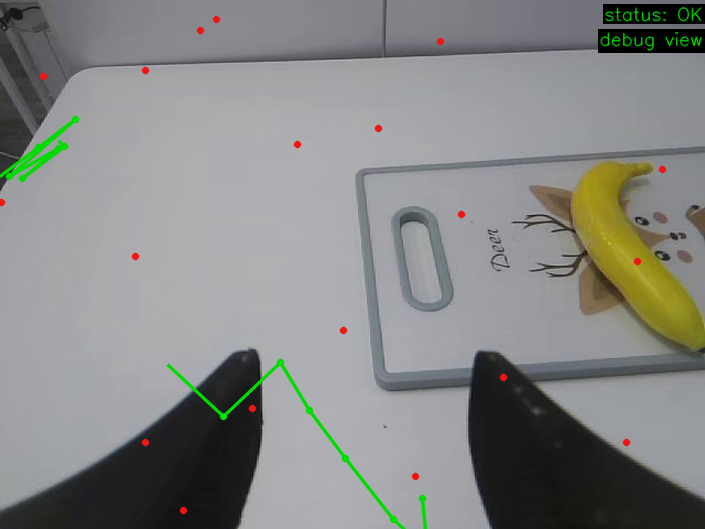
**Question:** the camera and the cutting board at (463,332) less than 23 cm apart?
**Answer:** no

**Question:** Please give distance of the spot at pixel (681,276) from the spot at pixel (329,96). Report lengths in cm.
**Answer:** 39.5

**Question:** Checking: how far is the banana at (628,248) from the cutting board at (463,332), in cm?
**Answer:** 13.7

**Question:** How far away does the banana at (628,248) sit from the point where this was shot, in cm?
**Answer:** 40.4

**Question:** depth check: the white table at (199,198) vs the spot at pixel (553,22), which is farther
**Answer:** spot at pixel (553,22)

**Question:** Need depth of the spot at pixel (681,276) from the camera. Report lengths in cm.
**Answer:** 42.9

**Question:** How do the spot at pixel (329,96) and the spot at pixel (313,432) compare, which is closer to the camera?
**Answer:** spot at pixel (313,432)

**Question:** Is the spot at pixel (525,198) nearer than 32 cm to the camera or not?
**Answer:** no

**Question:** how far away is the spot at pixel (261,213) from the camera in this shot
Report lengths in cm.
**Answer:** 49.6

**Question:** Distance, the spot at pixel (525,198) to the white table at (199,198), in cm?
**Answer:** 30.3

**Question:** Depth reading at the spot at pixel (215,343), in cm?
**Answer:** 40.6

